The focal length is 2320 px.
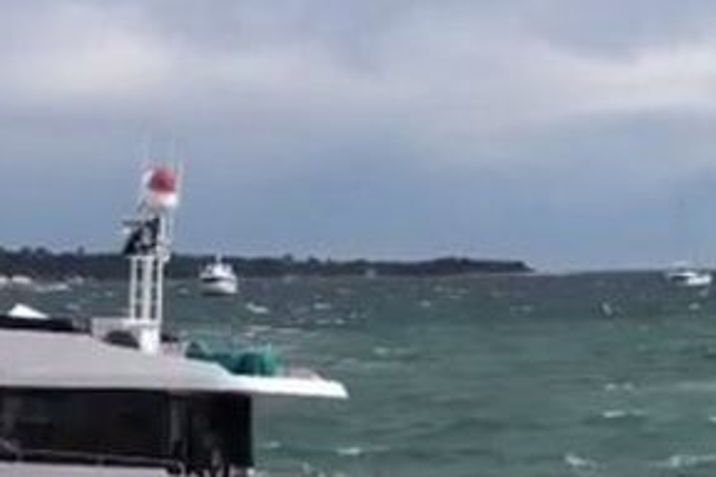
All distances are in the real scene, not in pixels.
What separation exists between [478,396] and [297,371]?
45517mm

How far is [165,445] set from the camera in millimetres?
23823

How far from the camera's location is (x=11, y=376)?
24240 mm

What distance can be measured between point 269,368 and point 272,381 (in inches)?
23.3

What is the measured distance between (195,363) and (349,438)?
110 feet

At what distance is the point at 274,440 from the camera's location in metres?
58.4

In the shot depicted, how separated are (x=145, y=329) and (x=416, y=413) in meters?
40.2

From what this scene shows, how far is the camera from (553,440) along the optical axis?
181 feet

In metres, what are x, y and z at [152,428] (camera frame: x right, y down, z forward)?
(-2.12, 1.96, 23.82)

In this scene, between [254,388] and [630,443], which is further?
[630,443]

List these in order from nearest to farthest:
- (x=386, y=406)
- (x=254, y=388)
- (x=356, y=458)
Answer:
1. (x=254, y=388)
2. (x=356, y=458)
3. (x=386, y=406)

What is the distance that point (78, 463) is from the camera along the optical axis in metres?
23.9

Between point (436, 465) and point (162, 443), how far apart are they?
1038 inches

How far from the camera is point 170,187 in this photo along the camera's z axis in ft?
84.8

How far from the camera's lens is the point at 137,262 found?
84.7 ft

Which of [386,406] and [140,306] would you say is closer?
[140,306]

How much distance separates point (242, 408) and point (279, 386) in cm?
55

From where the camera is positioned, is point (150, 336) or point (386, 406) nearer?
point (150, 336)

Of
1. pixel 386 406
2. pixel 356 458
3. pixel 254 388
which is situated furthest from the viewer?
pixel 386 406

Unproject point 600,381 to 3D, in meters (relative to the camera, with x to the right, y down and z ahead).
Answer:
(7.93, 4.69, 76.34)

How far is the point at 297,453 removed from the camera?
54874 millimetres

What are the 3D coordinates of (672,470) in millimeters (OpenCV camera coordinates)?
(6366, 4715, 47236)

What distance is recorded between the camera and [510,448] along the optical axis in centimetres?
5305
